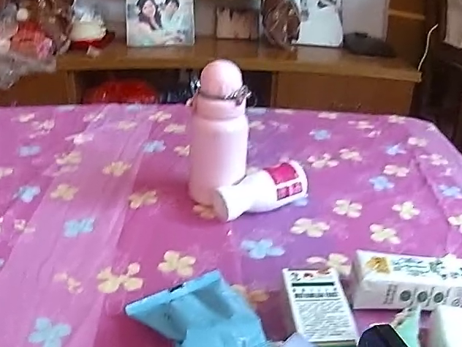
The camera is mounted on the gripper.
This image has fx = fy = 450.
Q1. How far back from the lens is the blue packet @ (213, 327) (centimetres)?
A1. About 30.1 centimetres.

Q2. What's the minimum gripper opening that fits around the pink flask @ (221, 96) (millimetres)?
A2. About 65 millimetres.

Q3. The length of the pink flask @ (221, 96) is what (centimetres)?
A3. About 14.5 centimetres.

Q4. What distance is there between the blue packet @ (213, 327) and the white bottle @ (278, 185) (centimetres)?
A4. About 24.5 centimetres.

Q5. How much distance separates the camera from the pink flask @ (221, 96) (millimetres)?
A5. About 475 millimetres.

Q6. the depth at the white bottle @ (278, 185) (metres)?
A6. About 0.501 metres.

